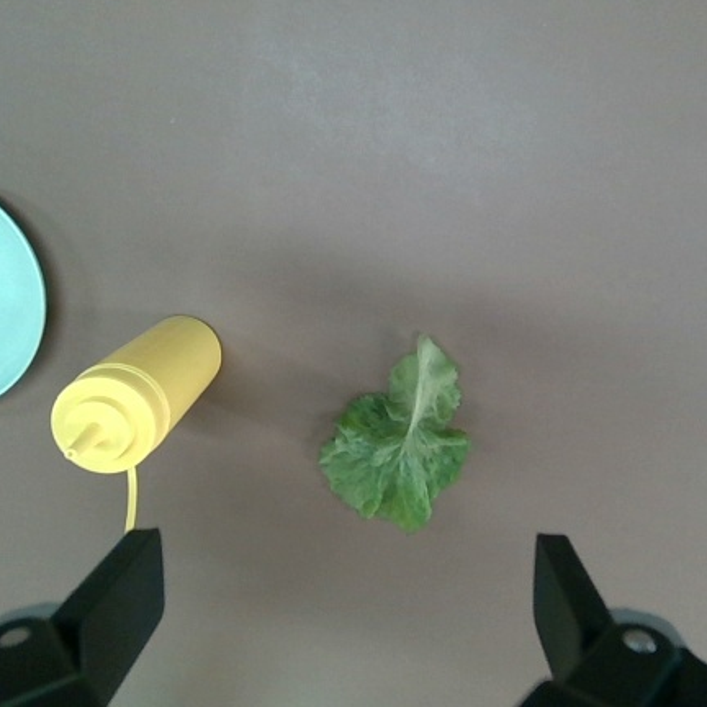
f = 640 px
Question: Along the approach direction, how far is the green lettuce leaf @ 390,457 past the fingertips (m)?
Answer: 0.36

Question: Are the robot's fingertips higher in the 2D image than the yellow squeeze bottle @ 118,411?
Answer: no

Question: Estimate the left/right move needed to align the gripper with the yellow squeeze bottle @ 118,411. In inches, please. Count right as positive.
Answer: -6

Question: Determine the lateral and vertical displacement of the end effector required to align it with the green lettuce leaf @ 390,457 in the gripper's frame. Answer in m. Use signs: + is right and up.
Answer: (0.01, -0.10)

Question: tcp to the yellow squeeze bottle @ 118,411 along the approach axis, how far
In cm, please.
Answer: 20

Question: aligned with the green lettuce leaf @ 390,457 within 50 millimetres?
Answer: no

